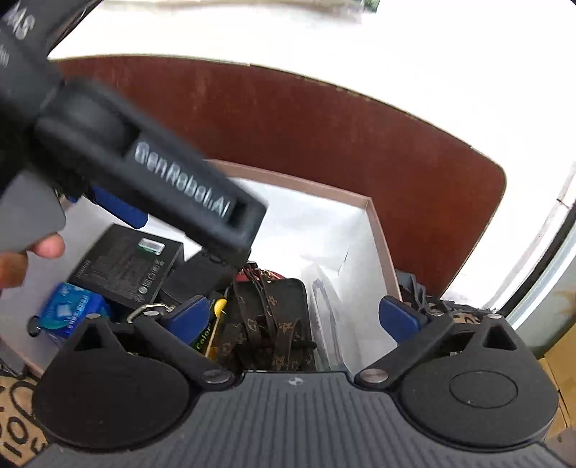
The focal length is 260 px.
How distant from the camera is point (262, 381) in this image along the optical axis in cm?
5.6

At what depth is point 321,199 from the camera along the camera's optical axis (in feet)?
1.014

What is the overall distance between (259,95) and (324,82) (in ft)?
0.236

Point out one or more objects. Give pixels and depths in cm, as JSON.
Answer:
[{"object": "blue packet", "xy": [68, 310], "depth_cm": 16.4}, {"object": "brown monogram strap pouch", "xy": [270, 317], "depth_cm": 20.7}]

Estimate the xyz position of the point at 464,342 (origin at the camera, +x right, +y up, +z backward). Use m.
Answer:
(0.057, -0.037, -0.073)

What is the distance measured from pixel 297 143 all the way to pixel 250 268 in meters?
0.147

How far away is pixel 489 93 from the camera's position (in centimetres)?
26.7

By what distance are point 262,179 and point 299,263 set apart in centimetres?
12.3

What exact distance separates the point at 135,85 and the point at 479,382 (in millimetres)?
387

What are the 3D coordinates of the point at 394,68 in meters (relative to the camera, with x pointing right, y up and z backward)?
(0.121, 0.200, -0.269)

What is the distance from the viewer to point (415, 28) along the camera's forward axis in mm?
236

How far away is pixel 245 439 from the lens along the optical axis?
3.8 centimetres

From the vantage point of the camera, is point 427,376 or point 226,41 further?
point 226,41

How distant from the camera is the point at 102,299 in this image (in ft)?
0.620

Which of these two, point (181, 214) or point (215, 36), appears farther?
point (215, 36)

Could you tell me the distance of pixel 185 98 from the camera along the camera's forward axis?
265 millimetres

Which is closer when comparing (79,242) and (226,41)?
(79,242)

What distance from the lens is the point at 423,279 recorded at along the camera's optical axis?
38.1 cm
